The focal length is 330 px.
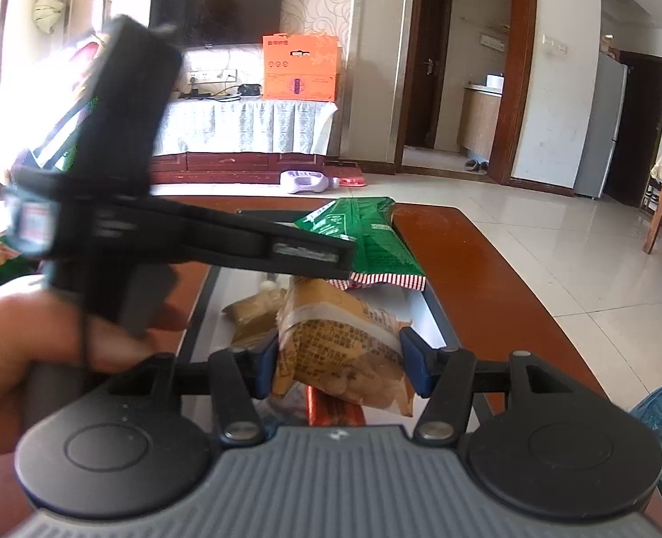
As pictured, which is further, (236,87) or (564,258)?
(236,87)

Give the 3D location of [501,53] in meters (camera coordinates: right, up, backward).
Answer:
(1.975, 2.492, -2.860)

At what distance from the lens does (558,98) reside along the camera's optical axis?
2.064 m

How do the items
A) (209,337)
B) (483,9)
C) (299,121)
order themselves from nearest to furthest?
(209,337), (299,121), (483,9)

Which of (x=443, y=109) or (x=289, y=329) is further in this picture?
(x=443, y=109)

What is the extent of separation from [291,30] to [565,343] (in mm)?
2282

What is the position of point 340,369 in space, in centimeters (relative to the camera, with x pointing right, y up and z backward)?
(0.3, -3.3, -10.6)

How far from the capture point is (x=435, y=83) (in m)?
3.124

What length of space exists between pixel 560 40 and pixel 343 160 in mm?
2206

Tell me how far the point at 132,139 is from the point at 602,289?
178.0 cm

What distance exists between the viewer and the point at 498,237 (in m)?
1.568

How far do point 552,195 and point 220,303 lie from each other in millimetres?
3156

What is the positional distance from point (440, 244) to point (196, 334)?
1.056ft

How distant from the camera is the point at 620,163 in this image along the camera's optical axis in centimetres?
284.5

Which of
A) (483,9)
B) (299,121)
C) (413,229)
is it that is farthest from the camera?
(483,9)

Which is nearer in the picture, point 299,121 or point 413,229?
point 413,229

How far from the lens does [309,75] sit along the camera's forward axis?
157.8 cm

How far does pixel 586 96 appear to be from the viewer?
202.8 cm

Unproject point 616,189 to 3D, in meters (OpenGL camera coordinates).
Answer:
(3.668, 0.976, -2.975)

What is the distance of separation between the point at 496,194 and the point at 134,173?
2.560 meters

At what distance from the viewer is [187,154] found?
1.786m

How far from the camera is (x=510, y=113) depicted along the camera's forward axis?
7.316 feet

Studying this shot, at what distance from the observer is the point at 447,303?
314 millimetres
